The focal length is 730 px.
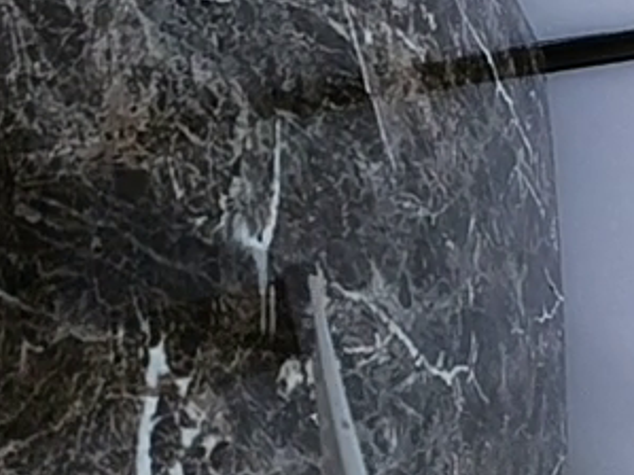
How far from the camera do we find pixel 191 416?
18.7 centimetres

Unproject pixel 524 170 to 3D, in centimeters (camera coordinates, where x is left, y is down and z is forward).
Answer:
(-18.6, -5.8, 63.4)

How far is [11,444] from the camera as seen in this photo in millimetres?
133

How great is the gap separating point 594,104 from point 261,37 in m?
0.748

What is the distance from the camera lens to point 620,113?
2.808 ft

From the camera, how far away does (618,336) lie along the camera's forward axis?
81.2 centimetres

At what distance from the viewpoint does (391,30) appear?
34.7cm

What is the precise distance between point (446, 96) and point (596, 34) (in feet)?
1.781

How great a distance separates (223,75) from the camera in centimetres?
21.1

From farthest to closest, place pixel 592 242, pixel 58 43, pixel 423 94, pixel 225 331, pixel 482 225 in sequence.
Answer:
1. pixel 592 242
2. pixel 482 225
3. pixel 423 94
4. pixel 225 331
5. pixel 58 43

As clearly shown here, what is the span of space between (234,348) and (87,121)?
0.263 feet

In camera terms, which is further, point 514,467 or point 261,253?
point 514,467

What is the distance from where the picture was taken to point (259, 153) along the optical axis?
227 millimetres

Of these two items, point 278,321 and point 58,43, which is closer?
point 58,43

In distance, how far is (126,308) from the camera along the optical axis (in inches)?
6.59

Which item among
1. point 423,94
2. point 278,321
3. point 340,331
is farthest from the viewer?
point 423,94

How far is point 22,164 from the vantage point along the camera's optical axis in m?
0.142

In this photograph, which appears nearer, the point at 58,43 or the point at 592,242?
the point at 58,43

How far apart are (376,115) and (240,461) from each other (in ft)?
0.566

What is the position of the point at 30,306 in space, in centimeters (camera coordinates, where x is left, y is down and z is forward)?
(5.8, 1.5, 14.1)

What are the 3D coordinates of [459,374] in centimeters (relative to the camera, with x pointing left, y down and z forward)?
(-7.9, 7.8, 40.0)

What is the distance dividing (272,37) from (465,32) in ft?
0.912

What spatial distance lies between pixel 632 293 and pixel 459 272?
1.634 ft
